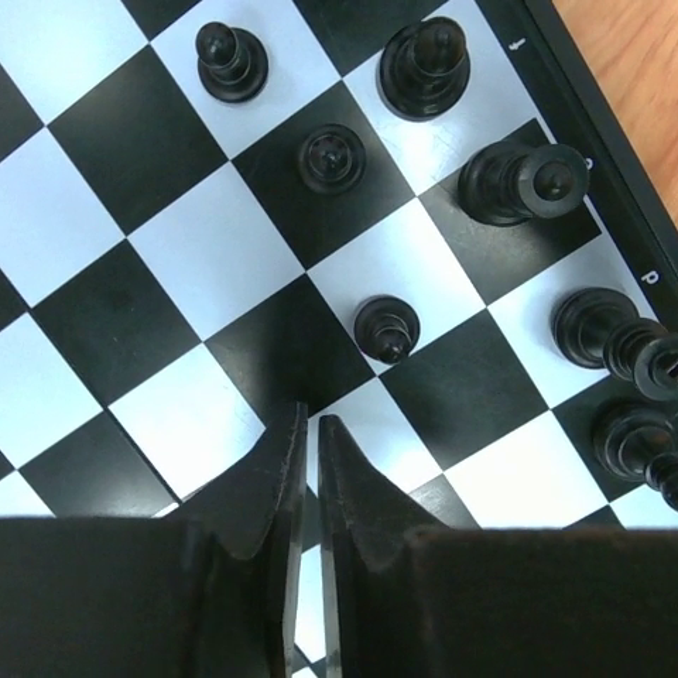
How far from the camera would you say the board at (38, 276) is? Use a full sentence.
The range from the camera to the board is 15.2 cm.
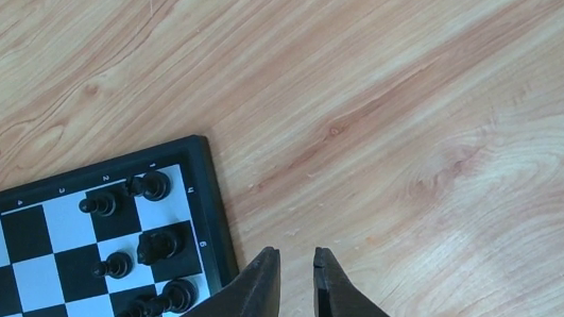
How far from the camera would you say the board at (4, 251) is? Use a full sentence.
The range from the camera to the board is 28.8 cm.
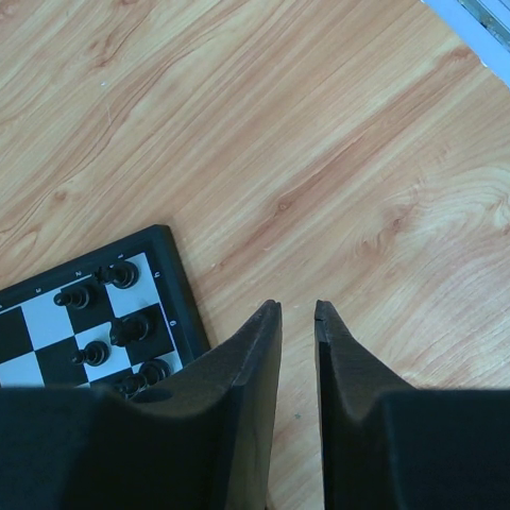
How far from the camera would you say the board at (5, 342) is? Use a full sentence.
The range from the camera to the board at (5, 342) is 30.1 cm.
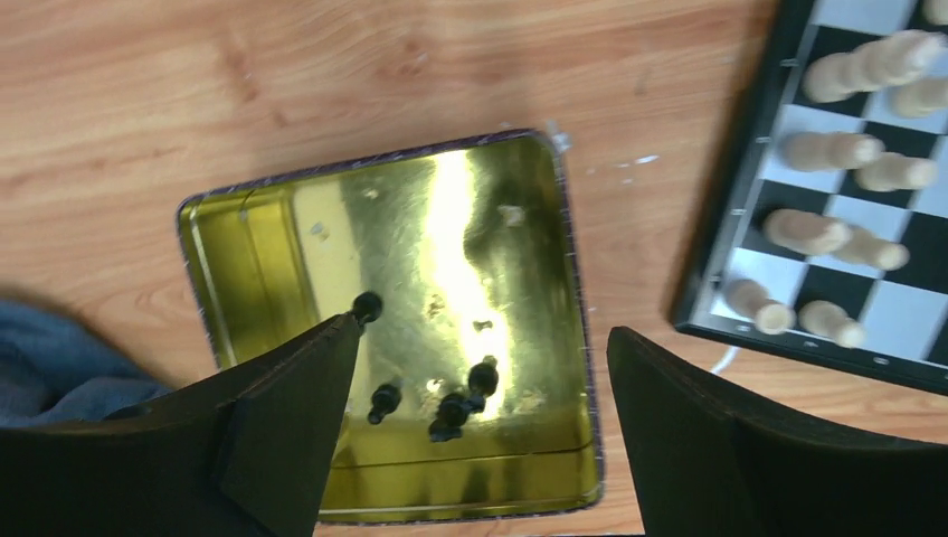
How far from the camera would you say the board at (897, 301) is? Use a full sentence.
The range from the camera to the board is 21.3 cm.
